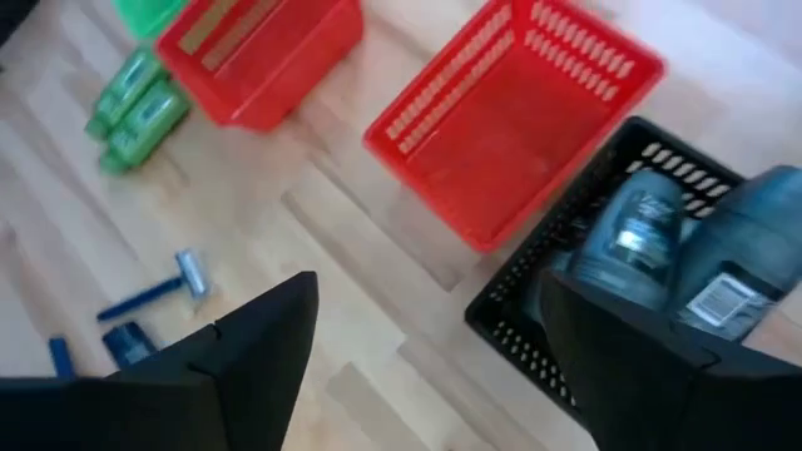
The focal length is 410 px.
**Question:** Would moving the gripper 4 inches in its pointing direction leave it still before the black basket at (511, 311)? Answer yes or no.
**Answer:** Yes

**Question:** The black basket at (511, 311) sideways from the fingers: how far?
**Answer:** Right 2.5 inches

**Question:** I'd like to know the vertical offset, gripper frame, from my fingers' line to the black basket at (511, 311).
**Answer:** Down 3.7 inches

